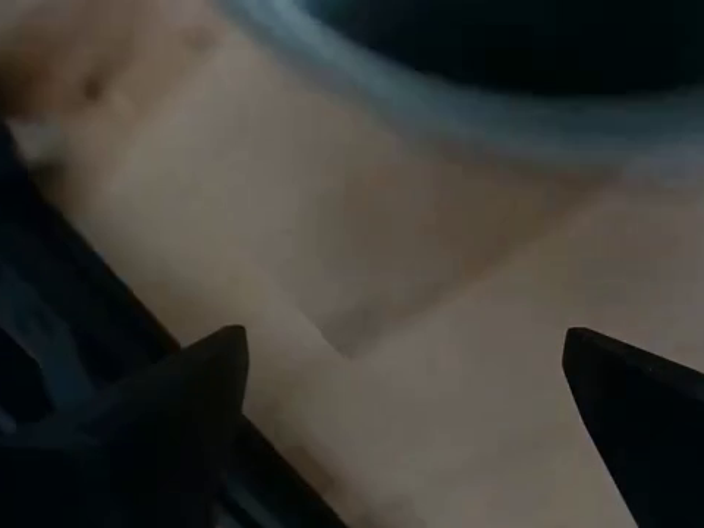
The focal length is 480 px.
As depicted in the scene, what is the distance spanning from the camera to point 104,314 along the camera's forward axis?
14.6 centimetres

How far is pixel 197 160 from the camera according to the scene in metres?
0.134

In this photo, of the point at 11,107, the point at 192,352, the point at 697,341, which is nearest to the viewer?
the point at 192,352

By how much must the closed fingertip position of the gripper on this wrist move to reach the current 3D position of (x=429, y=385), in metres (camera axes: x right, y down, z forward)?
(0.008, 0.016, 0.032)

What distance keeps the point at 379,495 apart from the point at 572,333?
0.090 meters

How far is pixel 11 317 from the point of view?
0.482 ft

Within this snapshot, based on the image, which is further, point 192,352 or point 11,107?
point 11,107

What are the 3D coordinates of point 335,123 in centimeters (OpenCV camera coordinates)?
(-0.4, -3.6, 12.4)

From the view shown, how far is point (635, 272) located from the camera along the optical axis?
12.1 cm

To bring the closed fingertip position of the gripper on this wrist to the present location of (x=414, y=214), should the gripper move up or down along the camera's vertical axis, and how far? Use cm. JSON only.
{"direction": "up", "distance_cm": 3.3}

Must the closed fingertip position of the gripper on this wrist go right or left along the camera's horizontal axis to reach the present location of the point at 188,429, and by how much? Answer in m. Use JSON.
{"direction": "left", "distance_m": 0.042}

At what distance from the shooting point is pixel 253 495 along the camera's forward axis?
14.8 cm

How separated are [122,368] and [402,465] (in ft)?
0.301

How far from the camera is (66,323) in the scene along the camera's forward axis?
14.4 centimetres

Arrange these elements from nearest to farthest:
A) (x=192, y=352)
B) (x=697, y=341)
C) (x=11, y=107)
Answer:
1. (x=192, y=352)
2. (x=697, y=341)
3. (x=11, y=107)

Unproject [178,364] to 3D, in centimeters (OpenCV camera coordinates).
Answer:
(-3.0, 1.7, 8.2)

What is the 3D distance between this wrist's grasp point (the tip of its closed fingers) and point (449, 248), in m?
0.034

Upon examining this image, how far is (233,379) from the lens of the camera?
0.099m

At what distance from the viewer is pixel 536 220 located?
12.4cm

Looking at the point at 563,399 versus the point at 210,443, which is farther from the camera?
the point at 563,399

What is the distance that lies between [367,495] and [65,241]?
125mm

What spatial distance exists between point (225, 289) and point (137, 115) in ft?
0.179

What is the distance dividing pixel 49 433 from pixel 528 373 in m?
0.116

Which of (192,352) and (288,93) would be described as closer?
(192,352)

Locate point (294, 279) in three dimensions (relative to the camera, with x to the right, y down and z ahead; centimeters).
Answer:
(-1.7, 0.4, 13.8)

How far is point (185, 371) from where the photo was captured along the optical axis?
3.12 inches

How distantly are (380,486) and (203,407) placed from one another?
9.3 cm
